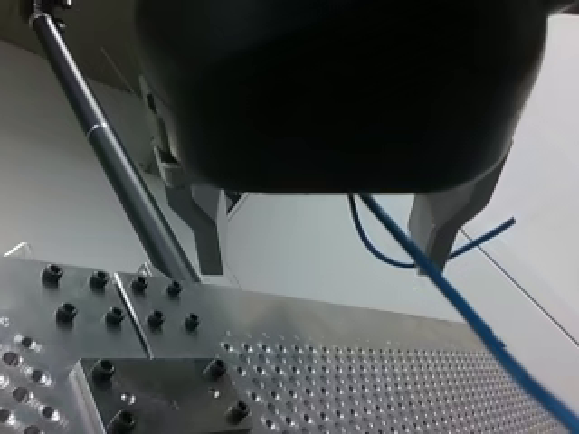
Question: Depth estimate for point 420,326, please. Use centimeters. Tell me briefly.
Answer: The range from the camera to point 420,326 is 68 cm.

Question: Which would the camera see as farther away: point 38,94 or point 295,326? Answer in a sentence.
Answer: Measured from the camera, the farther of point 38,94 and point 295,326 is point 38,94.

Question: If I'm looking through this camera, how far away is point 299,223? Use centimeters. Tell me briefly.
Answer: Along the camera's viewing axis, point 299,223 is 177 cm out.

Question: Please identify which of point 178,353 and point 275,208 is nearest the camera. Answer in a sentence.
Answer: When point 178,353 and point 275,208 are compared by distance to the camera, the closer is point 178,353.

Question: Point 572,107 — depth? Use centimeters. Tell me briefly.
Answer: The depth of point 572,107 is 143 cm.

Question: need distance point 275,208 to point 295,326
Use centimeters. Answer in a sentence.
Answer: A straight line from point 275,208 to point 295,326 would be 138 cm long.

